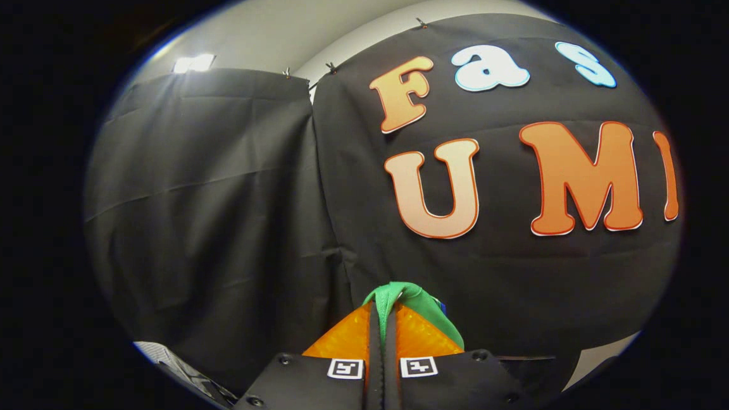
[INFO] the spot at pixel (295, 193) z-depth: 72.0cm
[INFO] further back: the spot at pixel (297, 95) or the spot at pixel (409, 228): The spot at pixel (297, 95)
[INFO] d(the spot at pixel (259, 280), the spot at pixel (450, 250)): 60.5cm
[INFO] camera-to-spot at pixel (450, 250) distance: 56.1cm
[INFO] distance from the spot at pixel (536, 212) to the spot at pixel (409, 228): 39.3cm
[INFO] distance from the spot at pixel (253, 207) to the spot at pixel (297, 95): 60.2cm
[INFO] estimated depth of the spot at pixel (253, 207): 57.6cm
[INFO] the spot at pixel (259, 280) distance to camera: 53.6cm
